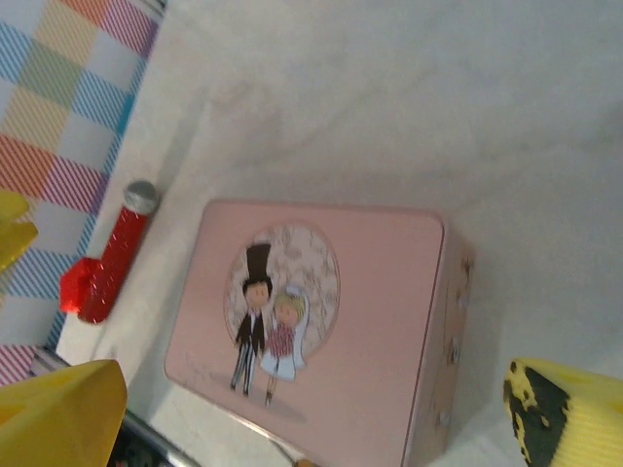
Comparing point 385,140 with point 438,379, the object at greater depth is point 385,140.
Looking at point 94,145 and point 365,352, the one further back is point 94,145.
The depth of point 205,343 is thirty-three centimetres.
